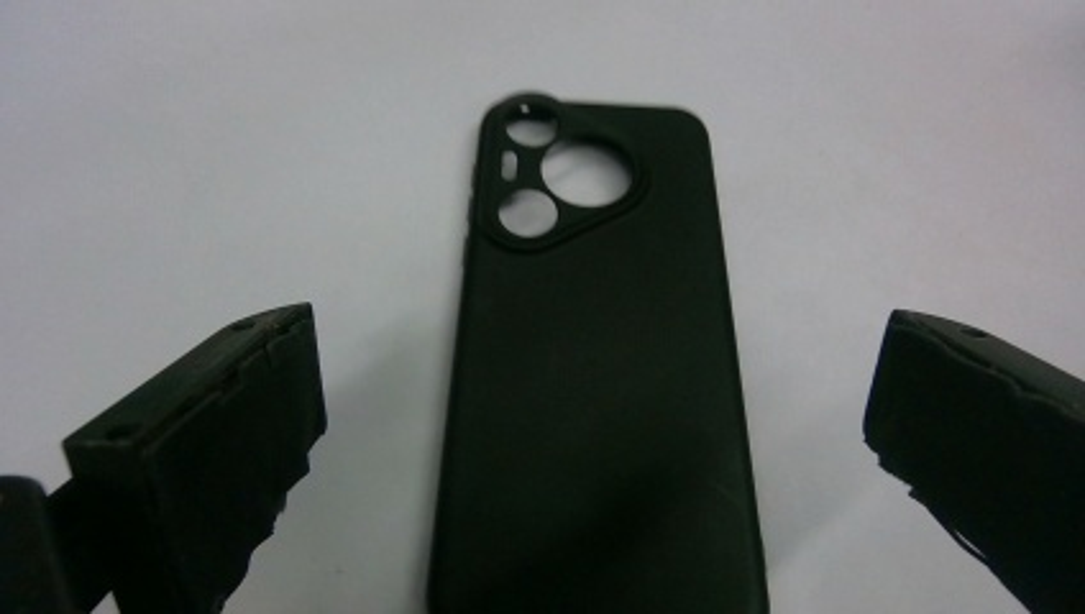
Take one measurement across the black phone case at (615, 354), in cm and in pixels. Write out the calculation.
Physical size ≈ 7.5 cm
Opposite edges: (456, 354), (735, 354)
Size in the image = 735 - 456 = 279 px
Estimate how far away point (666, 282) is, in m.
0.159
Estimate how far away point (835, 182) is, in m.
0.190
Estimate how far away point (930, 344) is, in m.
0.078
